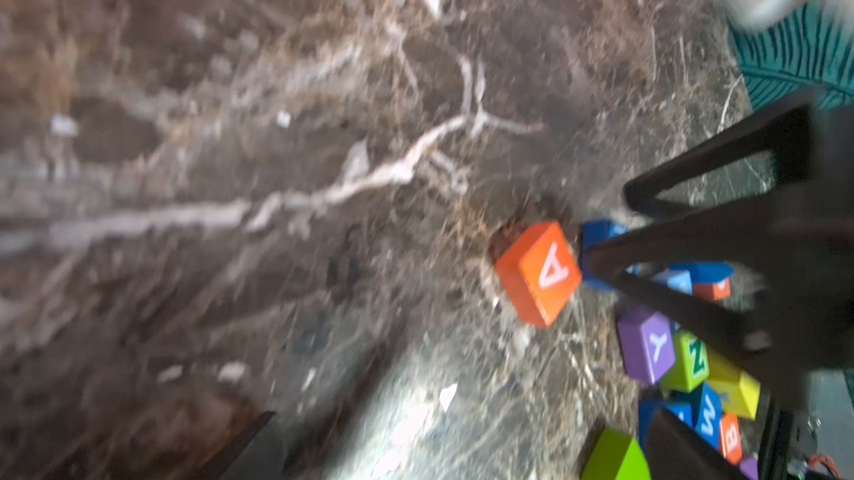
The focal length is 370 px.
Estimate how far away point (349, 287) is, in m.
0.12
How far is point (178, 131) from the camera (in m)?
0.09
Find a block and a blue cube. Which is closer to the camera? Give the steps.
Block: pixel (536, 269), depth ~ 14.6 cm
Blue cube: pixel (705, 400), depth ~ 22.2 cm
Comparison: 14.6 < 22.2
Closer to the camera: block
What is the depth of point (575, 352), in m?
0.18
